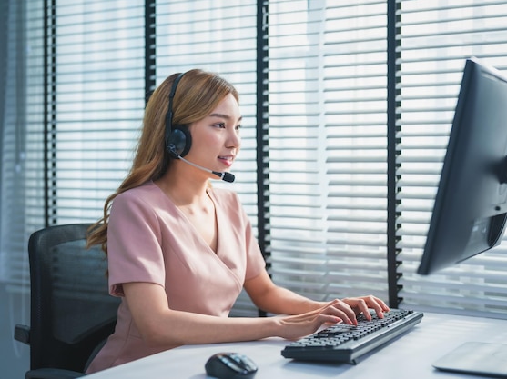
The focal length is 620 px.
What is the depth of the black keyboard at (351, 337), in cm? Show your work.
Edge pixels: (295, 359), (422, 312)
Actual size ≈ 29.7 cm
Size in the image = √((422 - 295)² + (359 - 312)²) = 135 px
Distance from the camera = focal length × actual size / size in the image = 620 × 29.7 / 135 = 136.4 cm
